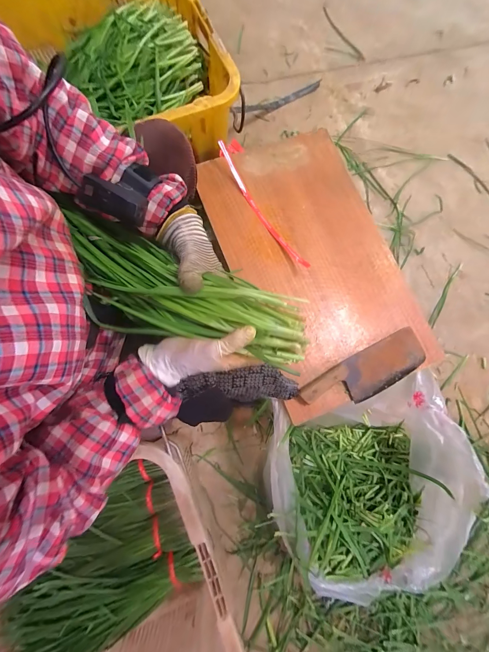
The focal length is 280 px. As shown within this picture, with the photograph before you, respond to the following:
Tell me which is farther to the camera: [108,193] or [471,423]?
[471,423]

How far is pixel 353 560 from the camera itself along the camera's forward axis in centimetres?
62.2

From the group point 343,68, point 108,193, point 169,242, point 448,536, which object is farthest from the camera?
point 343,68

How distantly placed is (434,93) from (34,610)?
2.08 meters

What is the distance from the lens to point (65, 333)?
23.9 cm

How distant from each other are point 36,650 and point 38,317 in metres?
0.86

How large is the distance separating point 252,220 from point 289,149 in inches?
8.27

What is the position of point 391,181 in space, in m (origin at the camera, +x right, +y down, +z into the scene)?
(0.546, -0.535, 1.027)

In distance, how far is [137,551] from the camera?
65.0 cm

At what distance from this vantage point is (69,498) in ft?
0.91

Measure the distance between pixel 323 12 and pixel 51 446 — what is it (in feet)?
6.61

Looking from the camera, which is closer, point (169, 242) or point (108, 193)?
point (108, 193)

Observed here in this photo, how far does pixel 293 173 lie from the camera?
2.103 ft

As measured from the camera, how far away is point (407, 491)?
72.6cm

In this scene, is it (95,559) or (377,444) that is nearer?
(95,559)

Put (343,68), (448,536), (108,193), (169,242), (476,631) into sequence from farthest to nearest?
(343,68) → (476,631) → (448,536) → (169,242) → (108,193)

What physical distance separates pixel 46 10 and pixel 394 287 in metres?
1.13

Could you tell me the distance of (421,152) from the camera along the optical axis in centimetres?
106.3

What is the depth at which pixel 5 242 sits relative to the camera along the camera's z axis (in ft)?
0.57

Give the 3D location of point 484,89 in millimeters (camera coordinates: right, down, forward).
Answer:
(989, -973, 1141)

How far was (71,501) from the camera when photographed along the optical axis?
279mm

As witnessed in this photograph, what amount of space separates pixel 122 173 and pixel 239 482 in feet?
2.59

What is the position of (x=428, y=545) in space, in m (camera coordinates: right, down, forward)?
(0.422, 0.501, 0.633)
